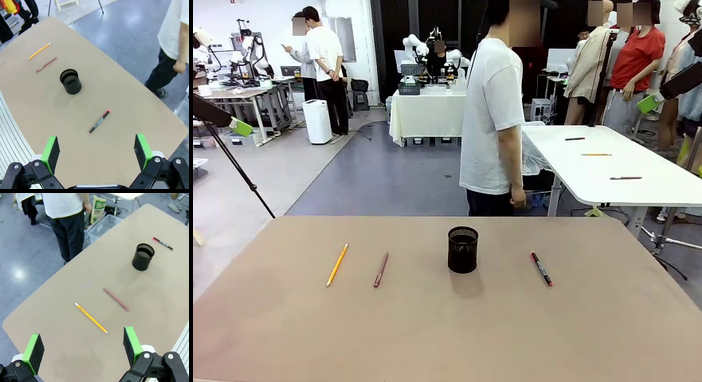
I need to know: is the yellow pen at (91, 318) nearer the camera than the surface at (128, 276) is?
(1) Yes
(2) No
(1)
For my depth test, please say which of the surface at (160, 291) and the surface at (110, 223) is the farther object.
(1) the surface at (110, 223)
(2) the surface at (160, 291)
(1)
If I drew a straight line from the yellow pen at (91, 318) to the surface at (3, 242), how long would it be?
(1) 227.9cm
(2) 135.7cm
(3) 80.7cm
(1)
